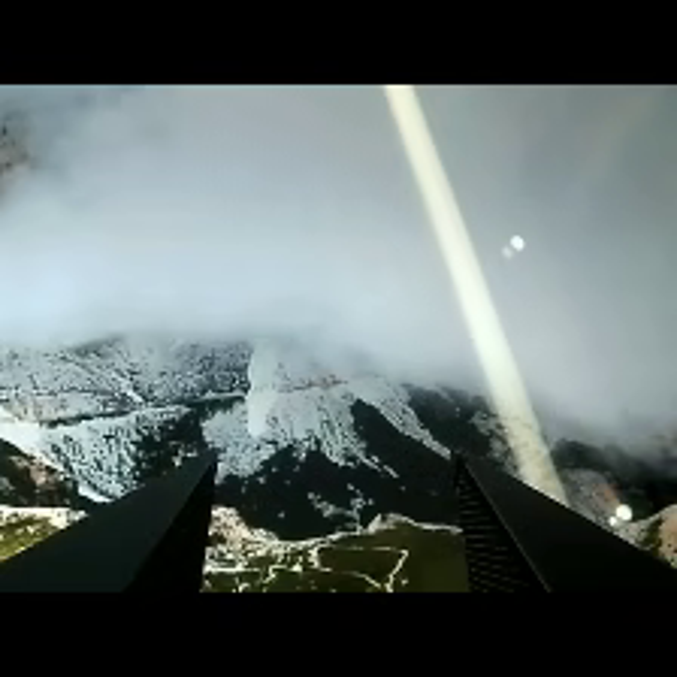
[request] In this picture, how far from the camera is the surface at (406,306)? Use centimetres. Round it.
[reply] The camera depth at the surface at (406,306) is 62 cm.
[request] The surface at (491,137) or the surface at (285,442): which one is nearer the camera?
[reply] Between the surface at (491,137) and the surface at (285,442), the one that comes first in depth is the surface at (285,442).
[request] What's the spatial distance between the surface at (43,182) and the surface at (306,225)? Use centimetres. Round it.
[reply] The straight-line distance between the surface at (43,182) and the surface at (306,225) is 21 cm.
[request] From the surface at (213,173), how far is the surface at (64,466)? Use centimetres. Round it.
[reply] The estimated distance from the surface at (64,466) to the surface at (213,173) is 27 cm.
[request] what is distance of the surface at (213,173) to the camera
Use centimetres. Round it.
[reply] The camera depth at the surface at (213,173) is 60 cm.
[request] Is the surface at (43,182) or the surface at (64,466) the nearer one?
[reply] Comparing the surface at (43,182) and the surface at (64,466), the smaller distance from the camera belongs to the surface at (64,466).
[request] Please determine how far apart the surface at (491,137) and the surface at (285,442) are. Use centimetres. Round it.
[reply] Between the surface at (491,137) and the surface at (285,442), the distance is 43 cm.
[request] What is the distance between the camera and the surface at (306,225)? Use centimetres. Round it.
[reply] The distance from the camera to the surface at (306,225) comes out to 62 cm.
